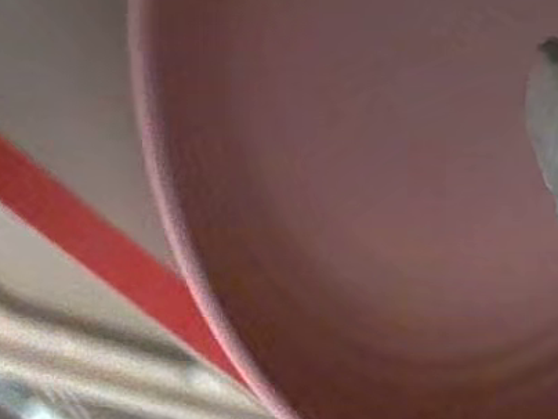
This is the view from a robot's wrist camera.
- the dish @ x=474, y=24 range from camera: 19 centimeters
- point x=238, y=202 distance from viewpoint: 16 centimeters
- point x=54, y=112 depth: 14 centimeters
- est. distance the dish @ x=474, y=24 to point x=33, y=136: 10 centimeters
- range to point x=33, y=136: 14 centimeters
